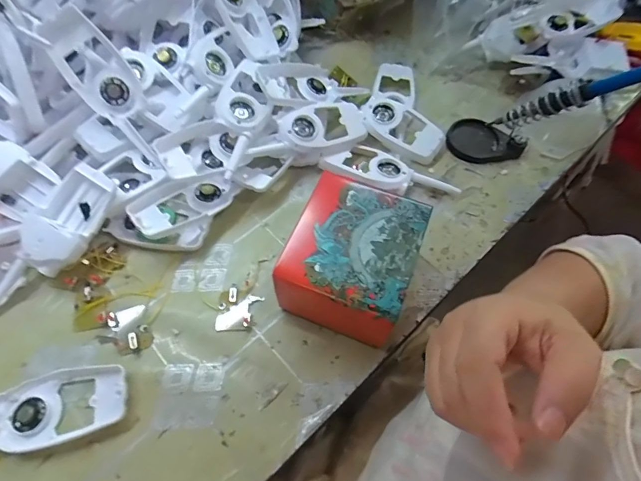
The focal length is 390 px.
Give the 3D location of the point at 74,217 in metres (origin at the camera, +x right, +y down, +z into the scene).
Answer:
(-0.253, -0.023, 0.400)

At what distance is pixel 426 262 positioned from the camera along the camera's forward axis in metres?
0.425

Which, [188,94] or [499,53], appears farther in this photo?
[499,53]

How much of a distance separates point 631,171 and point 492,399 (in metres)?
1.285

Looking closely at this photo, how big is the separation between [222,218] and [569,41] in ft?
1.672

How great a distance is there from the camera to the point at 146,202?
0.419m

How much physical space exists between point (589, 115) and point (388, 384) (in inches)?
17.84

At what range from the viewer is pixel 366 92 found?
526 mm

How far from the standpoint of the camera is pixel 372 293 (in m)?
0.309

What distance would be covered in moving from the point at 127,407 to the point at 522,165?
515 mm

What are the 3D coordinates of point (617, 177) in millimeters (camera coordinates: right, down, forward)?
(865, -184, 1131)

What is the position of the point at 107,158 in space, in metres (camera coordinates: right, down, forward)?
(-0.234, -0.091, 0.428)

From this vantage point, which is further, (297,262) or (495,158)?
(495,158)

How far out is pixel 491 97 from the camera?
547mm

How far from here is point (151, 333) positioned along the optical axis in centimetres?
38.3

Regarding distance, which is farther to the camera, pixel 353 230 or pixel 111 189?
pixel 111 189

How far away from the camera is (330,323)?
379 millimetres

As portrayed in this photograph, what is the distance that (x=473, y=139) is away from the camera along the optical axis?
1.672ft

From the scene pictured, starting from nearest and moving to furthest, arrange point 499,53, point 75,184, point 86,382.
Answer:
point 86,382 → point 75,184 → point 499,53

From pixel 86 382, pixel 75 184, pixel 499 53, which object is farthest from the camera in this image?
pixel 499 53

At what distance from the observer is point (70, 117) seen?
0.435 m

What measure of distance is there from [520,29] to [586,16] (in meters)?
0.118

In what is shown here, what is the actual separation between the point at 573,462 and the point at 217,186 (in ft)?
1.293
